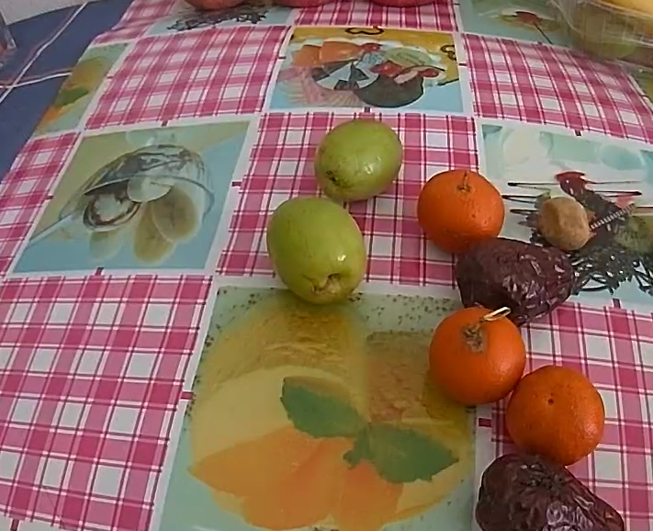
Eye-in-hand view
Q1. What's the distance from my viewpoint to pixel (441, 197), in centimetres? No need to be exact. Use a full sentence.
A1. Pixel (441, 197) sits 24 centimetres from the camera.

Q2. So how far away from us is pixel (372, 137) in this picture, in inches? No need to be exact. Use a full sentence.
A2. The distance between the lens and pixel (372, 137) is 10 inches.

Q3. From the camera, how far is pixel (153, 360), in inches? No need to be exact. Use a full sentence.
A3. The range from the camera to pixel (153, 360) is 9 inches.

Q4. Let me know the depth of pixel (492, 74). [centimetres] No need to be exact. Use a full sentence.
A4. The z-distance from the camera to pixel (492, 74) is 34 centimetres.

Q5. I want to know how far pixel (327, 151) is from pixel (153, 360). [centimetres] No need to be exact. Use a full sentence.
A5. The direct distance between pixel (327, 151) and pixel (153, 360) works out to 12 centimetres.

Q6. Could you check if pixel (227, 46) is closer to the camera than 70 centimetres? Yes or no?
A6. yes

